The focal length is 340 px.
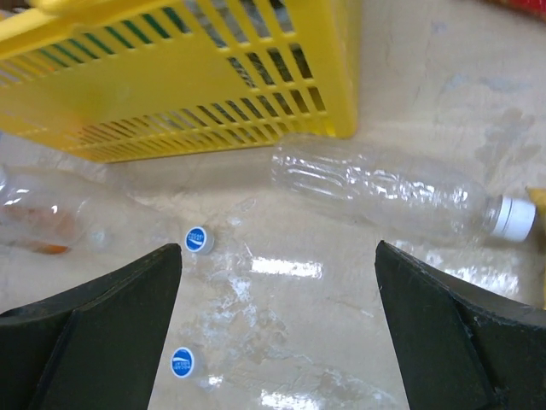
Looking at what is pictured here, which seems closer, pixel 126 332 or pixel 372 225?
pixel 126 332

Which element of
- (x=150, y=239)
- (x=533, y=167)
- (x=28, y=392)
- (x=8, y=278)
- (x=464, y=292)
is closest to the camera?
(x=28, y=392)

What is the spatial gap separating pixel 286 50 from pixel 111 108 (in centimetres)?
18.6

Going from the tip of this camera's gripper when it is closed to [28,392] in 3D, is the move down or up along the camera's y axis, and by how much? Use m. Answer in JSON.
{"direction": "down", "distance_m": 0.017}

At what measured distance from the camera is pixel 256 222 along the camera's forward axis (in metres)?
0.365

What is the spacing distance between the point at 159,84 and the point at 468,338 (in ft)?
0.871

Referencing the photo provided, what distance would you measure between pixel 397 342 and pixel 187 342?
0.942 ft

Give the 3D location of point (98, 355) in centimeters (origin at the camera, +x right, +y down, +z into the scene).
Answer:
(-4.5, 3.6, 8.3)

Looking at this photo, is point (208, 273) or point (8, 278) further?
point (8, 278)

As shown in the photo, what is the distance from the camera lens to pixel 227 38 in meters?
0.206

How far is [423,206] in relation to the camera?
0.255 meters

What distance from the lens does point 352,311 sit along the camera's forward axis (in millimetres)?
299

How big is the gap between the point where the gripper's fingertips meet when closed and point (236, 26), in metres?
0.138

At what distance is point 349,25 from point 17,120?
0.344m

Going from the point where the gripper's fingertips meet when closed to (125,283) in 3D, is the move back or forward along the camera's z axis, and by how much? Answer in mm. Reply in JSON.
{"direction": "back", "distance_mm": 52}

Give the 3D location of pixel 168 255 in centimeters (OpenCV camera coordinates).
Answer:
(-4.4, 1.8, 13.3)

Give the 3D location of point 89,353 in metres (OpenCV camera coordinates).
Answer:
(-0.045, 0.034, 0.079)

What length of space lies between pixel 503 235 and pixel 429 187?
6.3cm

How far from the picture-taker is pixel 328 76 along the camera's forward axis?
240 millimetres

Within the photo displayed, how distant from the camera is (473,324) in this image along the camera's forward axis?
7.3 cm

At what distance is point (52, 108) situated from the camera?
313 millimetres

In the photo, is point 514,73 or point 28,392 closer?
point 28,392

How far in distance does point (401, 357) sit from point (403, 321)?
14mm

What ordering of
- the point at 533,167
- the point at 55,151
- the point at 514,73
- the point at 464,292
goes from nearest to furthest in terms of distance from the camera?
the point at 464,292, the point at 533,167, the point at 514,73, the point at 55,151

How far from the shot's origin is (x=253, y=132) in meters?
0.342

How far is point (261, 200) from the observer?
1.215 ft

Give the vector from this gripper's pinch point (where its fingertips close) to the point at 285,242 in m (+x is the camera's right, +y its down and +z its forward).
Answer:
(0.007, 0.015, 0.195)
